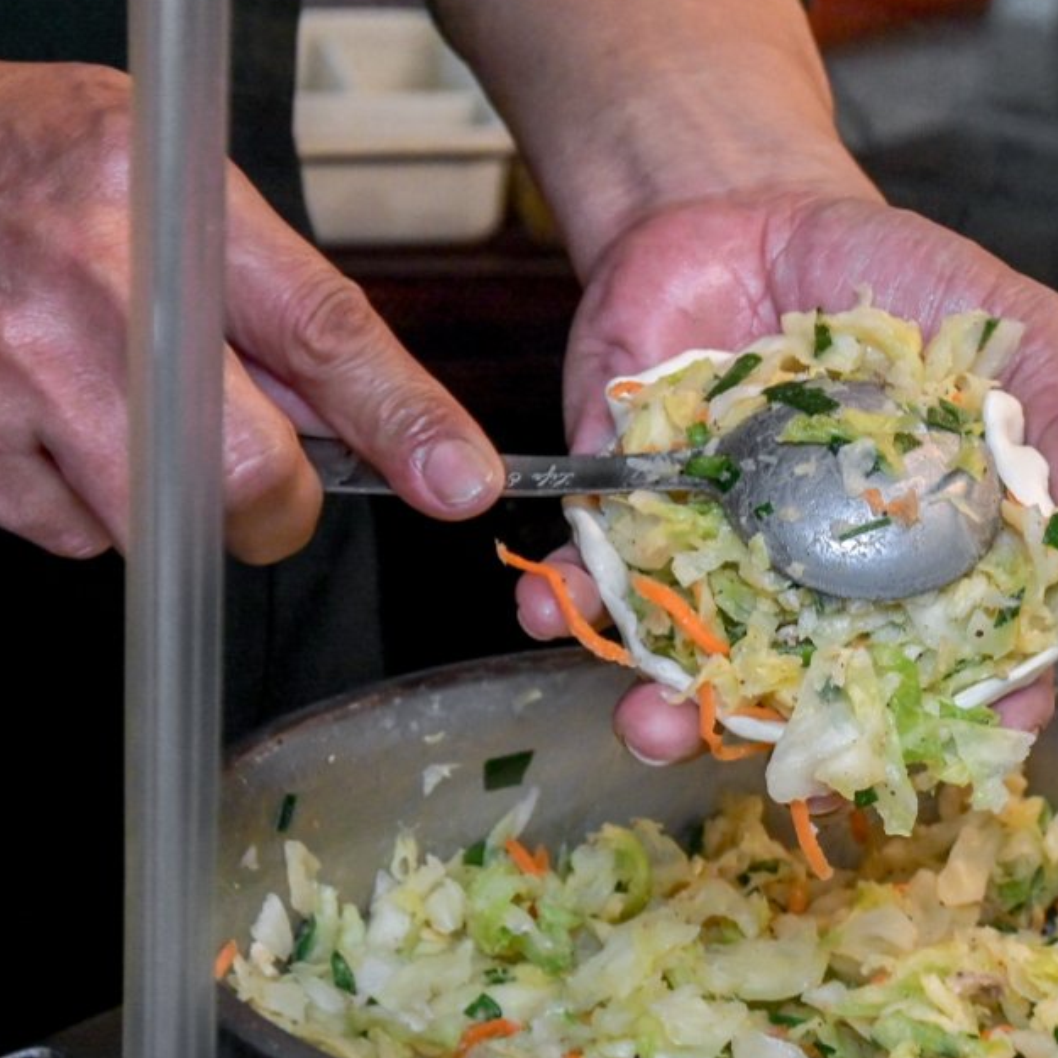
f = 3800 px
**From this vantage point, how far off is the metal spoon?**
83.2 centimetres.

